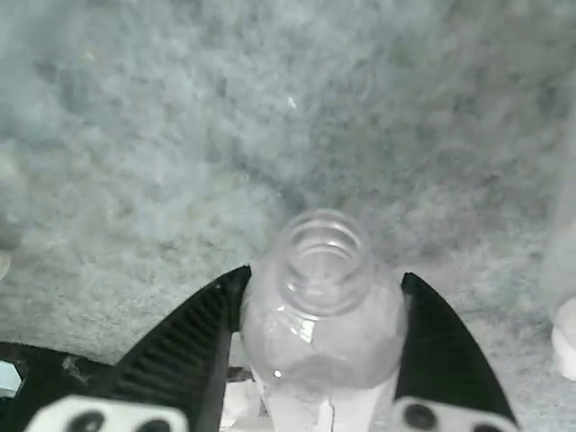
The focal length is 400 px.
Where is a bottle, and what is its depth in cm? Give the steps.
Location: (322, 323)
Opposite edges: (241, 320), (404, 320)
Apparent size = 404 - 241 = 163 px
Real size: about 4.4 cm
Depth = focal length * real size / apparent size = 400 * 4.4 / 163 = 10.8 cm
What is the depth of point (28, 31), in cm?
9.4
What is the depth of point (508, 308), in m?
0.16
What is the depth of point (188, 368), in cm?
8.7
